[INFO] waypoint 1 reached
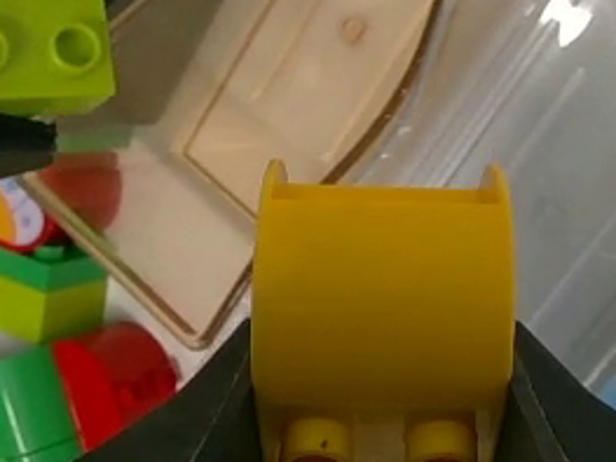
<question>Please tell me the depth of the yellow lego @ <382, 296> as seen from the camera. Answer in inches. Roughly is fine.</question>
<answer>4 inches</answer>
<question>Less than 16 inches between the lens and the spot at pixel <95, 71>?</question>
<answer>yes</answer>
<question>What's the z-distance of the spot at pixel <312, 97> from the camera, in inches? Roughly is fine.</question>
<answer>11 inches</answer>
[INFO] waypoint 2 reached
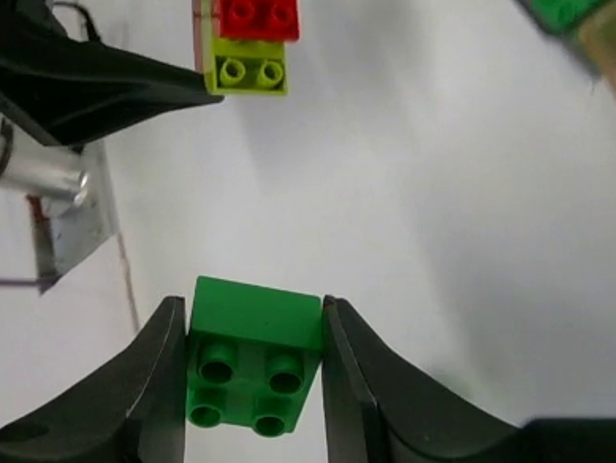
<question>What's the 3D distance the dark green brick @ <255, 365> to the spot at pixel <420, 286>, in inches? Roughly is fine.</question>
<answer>9 inches</answer>
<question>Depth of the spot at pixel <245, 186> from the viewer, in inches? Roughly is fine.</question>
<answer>18 inches</answer>
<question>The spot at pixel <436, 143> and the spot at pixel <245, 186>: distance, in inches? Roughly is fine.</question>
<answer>6 inches</answer>
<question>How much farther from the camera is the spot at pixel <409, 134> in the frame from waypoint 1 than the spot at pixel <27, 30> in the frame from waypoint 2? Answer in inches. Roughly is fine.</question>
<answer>2 inches</answer>
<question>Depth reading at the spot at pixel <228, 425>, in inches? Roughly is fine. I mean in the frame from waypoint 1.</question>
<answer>4 inches</answer>
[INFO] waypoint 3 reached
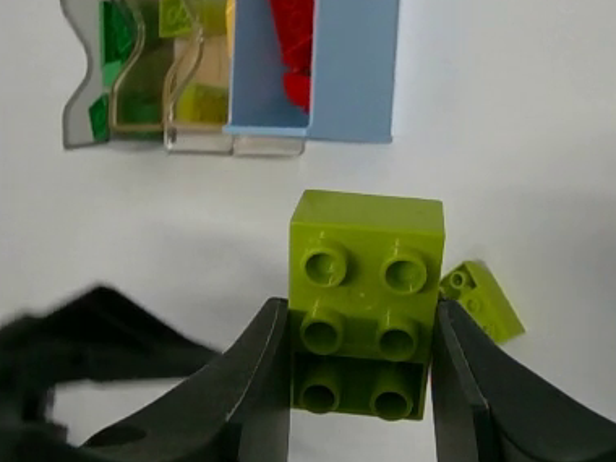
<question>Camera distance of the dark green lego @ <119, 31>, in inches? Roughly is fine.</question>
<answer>23 inches</answer>
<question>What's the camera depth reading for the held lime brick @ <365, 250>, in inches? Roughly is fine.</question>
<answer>5 inches</answer>
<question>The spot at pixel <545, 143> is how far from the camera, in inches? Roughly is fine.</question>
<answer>13 inches</answer>
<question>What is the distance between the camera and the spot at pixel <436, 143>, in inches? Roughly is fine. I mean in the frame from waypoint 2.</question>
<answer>14 inches</answer>
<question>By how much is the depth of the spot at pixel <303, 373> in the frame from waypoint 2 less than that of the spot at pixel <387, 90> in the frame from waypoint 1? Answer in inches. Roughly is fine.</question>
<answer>5 inches</answer>
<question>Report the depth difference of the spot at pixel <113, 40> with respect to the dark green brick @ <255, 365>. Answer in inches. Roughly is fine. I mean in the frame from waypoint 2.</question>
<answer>18 inches</answer>
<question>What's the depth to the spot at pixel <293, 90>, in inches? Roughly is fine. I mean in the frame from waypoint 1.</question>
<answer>12 inches</answer>
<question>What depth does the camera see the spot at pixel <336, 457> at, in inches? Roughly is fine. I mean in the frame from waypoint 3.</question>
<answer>17 inches</answer>
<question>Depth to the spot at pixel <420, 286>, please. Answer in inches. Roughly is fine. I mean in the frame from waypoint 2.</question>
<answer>14 inches</answer>
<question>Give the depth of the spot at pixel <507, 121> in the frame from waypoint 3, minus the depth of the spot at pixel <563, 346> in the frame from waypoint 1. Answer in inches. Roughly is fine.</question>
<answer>3 inches</answer>
